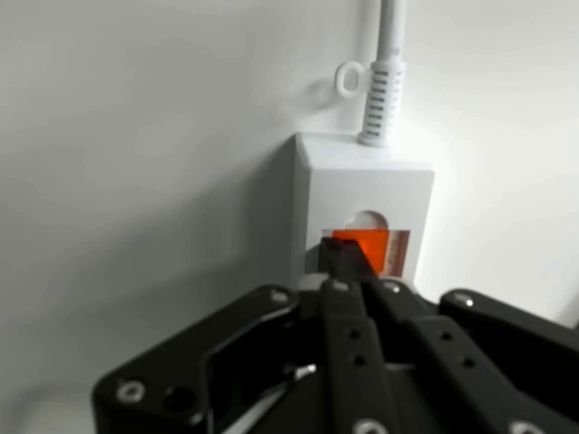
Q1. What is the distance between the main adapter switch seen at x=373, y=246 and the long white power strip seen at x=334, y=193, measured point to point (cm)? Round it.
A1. 3 cm.

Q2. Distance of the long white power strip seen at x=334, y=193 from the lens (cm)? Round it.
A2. 16 cm.

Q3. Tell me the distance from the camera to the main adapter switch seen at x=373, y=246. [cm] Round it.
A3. 17 cm.

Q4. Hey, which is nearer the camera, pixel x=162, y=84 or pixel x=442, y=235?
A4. Pixel x=162, y=84.

